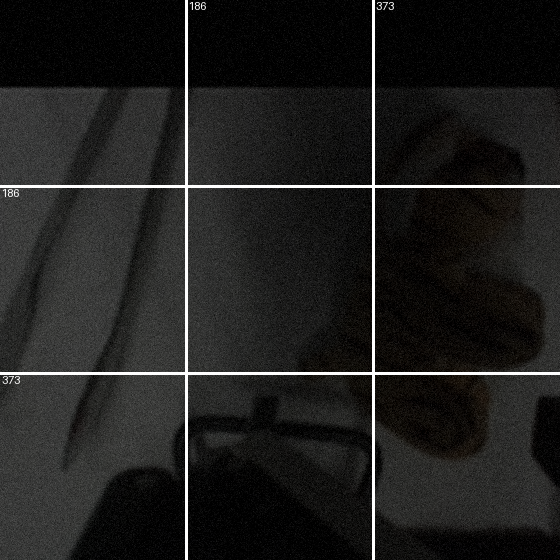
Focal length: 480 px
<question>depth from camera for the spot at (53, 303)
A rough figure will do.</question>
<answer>The depth at the spot at (53, 303) is 27cm.</answer>
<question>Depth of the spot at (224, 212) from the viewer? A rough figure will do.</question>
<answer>Measured from the camera, the spot at (224, 212) is 25cm away.</answer>
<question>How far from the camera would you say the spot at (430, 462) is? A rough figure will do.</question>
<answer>Seen from the camera, the spot at (430, 462) lies at a depth of 26cm.</answer>
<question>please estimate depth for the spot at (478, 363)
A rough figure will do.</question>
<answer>Judging by eye, the spot at (478, 363) is 17cm from the camera.</answer>
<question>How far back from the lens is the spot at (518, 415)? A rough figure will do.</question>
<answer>Seen from the camera, the spot at (518, 415) lies at a depth of 25cm.</answer>
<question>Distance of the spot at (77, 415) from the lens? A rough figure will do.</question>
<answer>The distance between the camera and the spot at (77, 415) comes out to 24cm.</answer>
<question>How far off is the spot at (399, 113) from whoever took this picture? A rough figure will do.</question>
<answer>The camera is separated from the spot at (399, 113) by 24cm.</answer>
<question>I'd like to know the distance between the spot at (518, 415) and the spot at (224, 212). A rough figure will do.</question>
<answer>Measured point to point, the spot at (518, 415) and the spot at (224, 212) are 19cm apart.</answer>
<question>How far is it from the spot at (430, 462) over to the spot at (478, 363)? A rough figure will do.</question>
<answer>A straight line from the spot at (430, 462) to the spot at (478, 363) would be 11cm long.</answer>
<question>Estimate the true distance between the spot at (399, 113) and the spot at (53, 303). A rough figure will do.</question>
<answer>The Euclidean distance from the spot at (399, 113) to the spot at (53, 303) measures 20cm.</answer>
